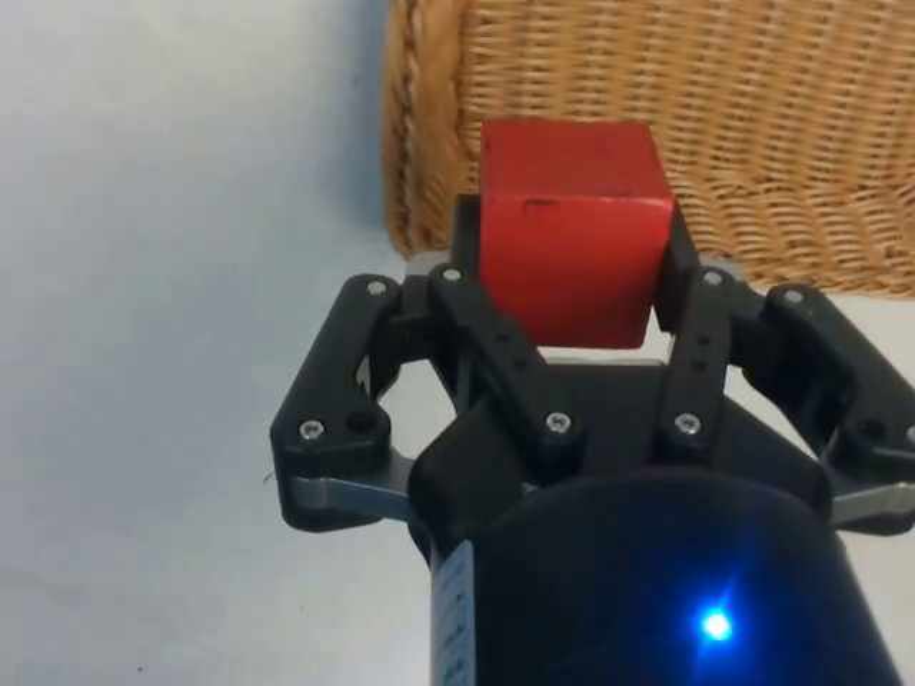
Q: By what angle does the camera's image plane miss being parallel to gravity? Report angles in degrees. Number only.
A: 53
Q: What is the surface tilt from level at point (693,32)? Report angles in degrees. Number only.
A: 3
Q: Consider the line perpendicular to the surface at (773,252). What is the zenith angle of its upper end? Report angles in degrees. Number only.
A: 64
